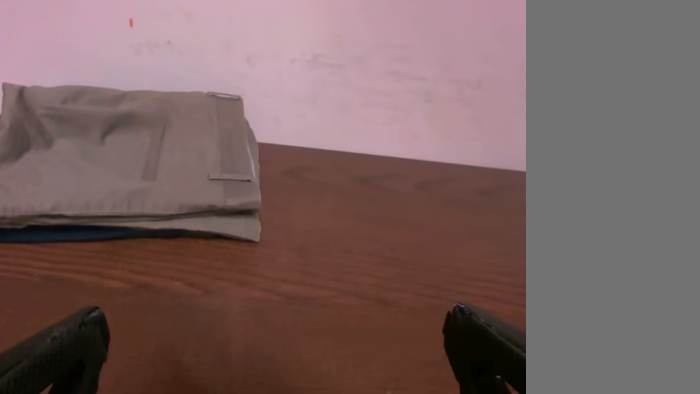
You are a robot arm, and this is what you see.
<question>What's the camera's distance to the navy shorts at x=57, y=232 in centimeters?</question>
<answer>34.4 cm</answer>
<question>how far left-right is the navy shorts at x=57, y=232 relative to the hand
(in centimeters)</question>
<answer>21.3 cm left</answer>
